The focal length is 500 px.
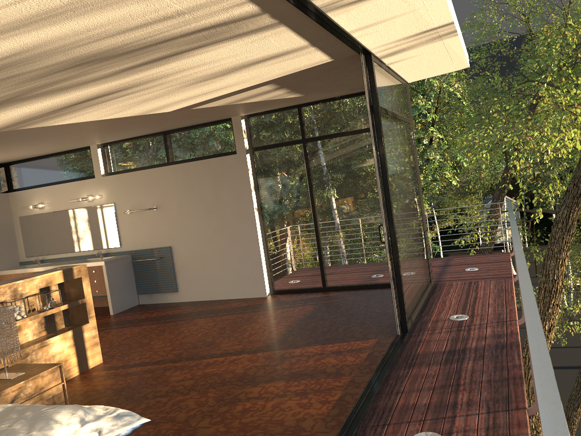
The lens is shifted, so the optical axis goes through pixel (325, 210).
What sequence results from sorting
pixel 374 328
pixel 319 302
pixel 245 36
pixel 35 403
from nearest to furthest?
1. pixel 245 36
2. pixel 35 403
3. pixel 374 328
4. pixel 319 302

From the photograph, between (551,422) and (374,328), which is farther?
(374,328)

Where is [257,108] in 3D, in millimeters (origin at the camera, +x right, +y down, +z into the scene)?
(-800, -1200, 5881)

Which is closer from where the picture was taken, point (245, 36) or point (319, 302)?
point (245, 36)

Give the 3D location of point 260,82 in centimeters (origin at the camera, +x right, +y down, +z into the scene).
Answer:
(-56, -110, 433)

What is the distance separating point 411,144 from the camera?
19.2 ft

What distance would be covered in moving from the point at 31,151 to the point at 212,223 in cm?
252

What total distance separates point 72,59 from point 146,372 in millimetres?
2759

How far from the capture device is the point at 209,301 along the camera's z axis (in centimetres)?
709

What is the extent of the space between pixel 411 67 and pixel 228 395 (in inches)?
149

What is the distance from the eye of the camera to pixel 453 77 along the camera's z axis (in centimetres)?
2448

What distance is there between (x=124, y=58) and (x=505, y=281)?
4682mm

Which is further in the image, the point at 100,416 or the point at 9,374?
the point at 9,374

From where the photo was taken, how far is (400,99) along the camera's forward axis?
5.48 metres

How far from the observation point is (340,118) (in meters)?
6.37

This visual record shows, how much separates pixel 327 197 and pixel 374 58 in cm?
243

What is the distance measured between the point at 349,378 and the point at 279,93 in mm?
2737

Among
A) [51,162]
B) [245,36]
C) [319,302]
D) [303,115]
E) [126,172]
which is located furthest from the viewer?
[51,162]

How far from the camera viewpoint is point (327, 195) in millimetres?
6524

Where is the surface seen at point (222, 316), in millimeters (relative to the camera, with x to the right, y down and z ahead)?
(-1254, 1283, 6072)

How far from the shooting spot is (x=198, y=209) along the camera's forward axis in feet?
23.2

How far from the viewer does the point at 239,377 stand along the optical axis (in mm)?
3966

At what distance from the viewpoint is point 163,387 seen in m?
3.97
